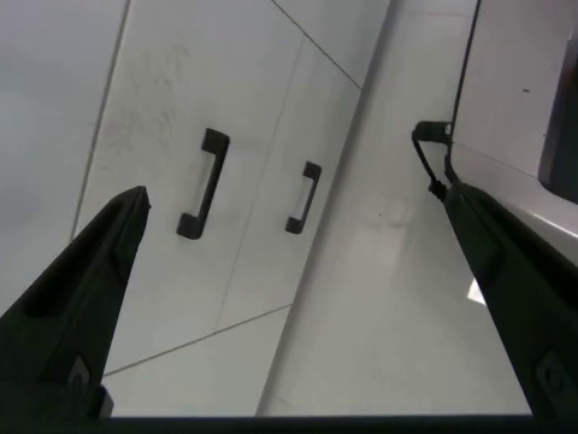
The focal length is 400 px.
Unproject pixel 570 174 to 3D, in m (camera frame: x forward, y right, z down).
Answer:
(0.450, 0.313, -0.048)

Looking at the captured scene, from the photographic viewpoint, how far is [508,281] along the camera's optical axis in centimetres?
9.7

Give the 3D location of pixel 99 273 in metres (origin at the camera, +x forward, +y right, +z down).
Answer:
(0.089, -0.044, 0.013)

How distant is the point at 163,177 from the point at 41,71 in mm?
122

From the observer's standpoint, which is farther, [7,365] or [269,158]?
[269,158]

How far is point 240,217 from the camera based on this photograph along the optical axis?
17.05 inches

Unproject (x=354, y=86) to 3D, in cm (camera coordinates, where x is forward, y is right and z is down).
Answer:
(56.4, 9.1, -18.6)

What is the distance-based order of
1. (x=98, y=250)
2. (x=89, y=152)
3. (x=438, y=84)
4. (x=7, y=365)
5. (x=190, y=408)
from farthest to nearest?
(x=438, y=84)
(x=190, y=408)
(x=89, y=152)
(x=98, y=250)
(x=7, y=365)

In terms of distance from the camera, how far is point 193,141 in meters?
0.35

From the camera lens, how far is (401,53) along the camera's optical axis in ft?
2.09

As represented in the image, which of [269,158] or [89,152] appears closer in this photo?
[89,152]

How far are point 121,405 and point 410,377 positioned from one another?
0.45 meters

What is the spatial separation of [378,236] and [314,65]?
30.1 cm

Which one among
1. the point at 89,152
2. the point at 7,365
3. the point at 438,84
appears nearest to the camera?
the point at 7,365

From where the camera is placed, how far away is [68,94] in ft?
0.81

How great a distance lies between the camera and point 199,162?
36.2cm

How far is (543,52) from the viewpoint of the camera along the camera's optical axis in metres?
0.45

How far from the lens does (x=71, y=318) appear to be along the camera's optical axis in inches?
2.99

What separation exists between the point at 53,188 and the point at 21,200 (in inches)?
0.85

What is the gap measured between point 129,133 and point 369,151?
45.5 cm

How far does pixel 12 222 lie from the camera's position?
0.24m

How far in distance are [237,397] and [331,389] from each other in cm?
20.2

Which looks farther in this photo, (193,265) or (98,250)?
(193,265)
